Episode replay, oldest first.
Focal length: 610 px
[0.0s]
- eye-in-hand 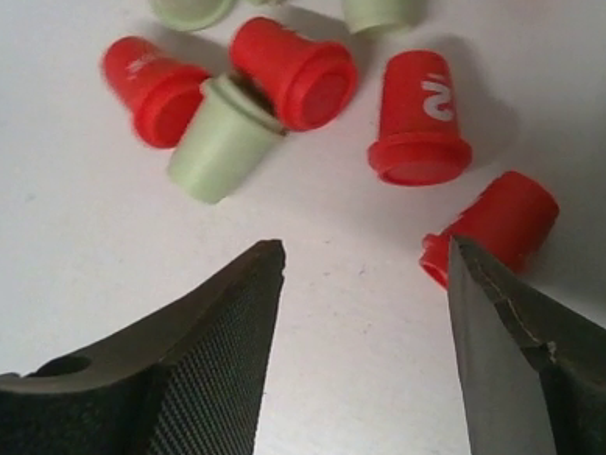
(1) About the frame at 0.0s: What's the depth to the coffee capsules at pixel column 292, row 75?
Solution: About 212 mm.
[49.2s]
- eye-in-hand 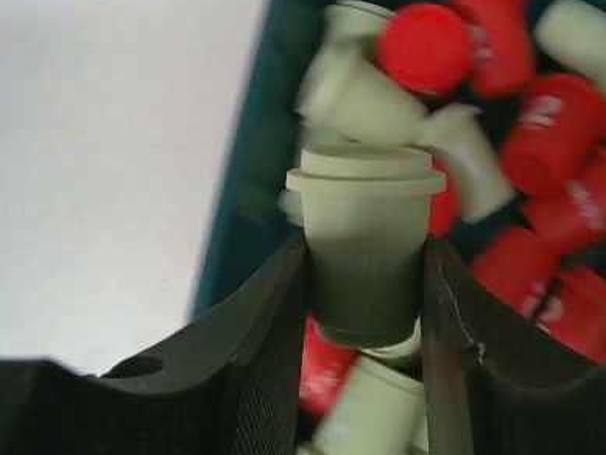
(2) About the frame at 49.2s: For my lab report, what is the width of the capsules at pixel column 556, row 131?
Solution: About 30 mm.
